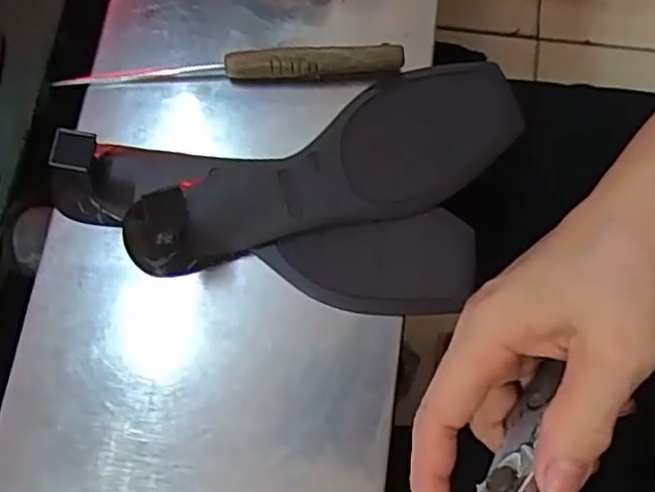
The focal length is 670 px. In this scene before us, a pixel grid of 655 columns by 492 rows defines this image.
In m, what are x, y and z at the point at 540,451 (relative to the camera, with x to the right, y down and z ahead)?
(0.078, 0.075, 0.244)

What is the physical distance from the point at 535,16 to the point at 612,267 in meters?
1.242

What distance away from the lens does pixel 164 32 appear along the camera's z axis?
1.306 ft

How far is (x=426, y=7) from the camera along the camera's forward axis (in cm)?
41.5

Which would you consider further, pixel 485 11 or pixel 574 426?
pixel 485 11

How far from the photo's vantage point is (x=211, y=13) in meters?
0.400

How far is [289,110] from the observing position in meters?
0.381

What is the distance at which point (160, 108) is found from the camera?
15.04 inches

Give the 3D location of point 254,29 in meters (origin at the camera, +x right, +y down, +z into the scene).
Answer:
(-0.043, -0.129, 0.396)

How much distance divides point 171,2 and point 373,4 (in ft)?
0.405

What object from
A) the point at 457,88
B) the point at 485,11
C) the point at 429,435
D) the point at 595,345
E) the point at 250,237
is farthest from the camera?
the point at 485,11

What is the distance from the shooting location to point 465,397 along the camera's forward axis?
25.8 cm

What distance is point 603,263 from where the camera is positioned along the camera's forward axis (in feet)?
0.791

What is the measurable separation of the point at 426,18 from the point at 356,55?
0.070 metres

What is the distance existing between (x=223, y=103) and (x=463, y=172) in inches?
5.53

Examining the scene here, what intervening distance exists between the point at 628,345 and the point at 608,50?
1239mm

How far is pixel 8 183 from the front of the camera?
1.295 ft

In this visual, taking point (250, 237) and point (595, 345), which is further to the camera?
point (250, 237)

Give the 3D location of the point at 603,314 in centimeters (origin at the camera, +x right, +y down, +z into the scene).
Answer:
(9.7, 2.4, 23.5)

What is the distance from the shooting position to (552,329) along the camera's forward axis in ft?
0.813

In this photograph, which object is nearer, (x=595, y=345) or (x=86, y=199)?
(x=595, y=345)

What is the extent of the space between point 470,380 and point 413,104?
17.8 cm

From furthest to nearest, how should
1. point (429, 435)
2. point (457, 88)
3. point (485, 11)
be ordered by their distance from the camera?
point (485, 11), point (457, 88), point (429, 435)
